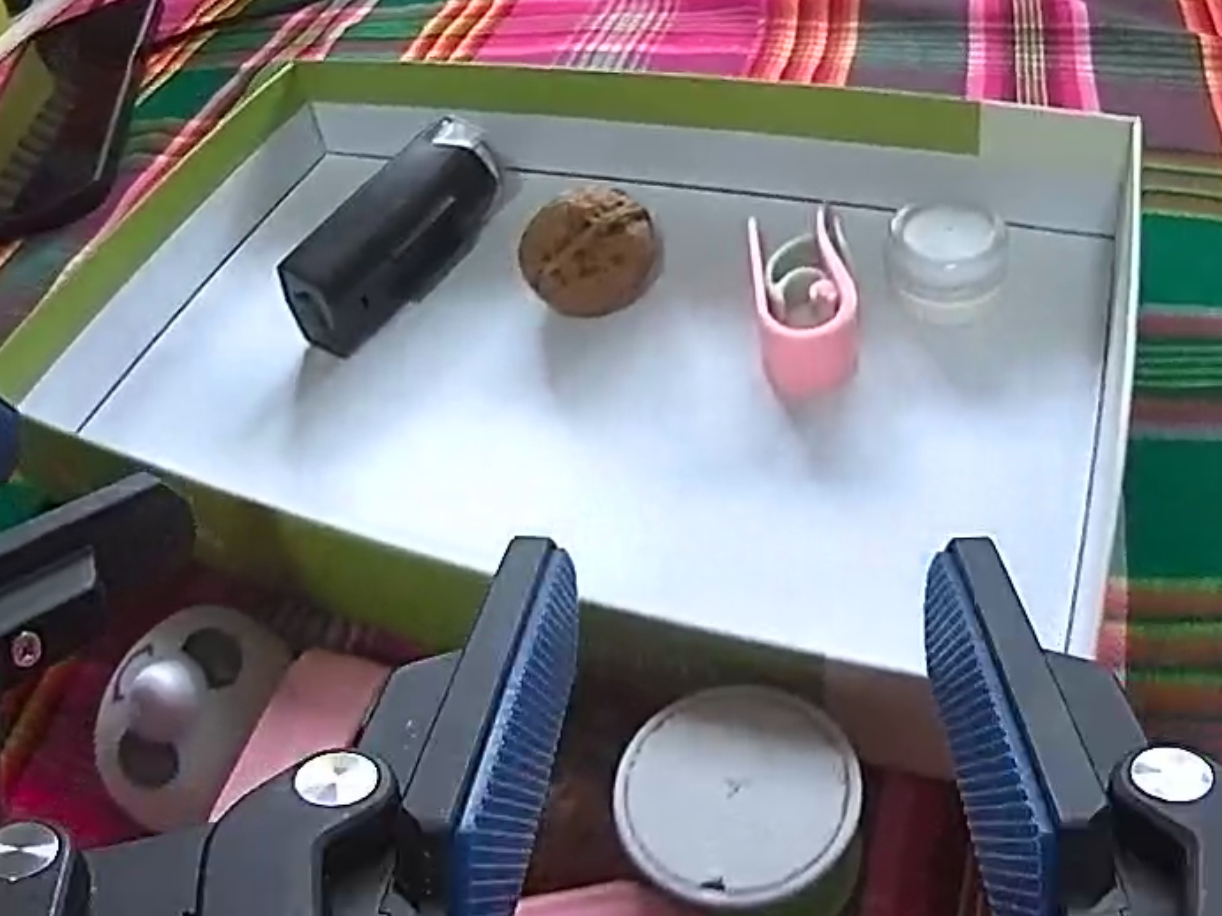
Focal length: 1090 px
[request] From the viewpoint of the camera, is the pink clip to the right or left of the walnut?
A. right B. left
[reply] A. right
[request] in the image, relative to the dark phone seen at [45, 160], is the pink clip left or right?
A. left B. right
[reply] B. right
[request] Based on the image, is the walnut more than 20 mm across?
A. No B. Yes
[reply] B. Yes
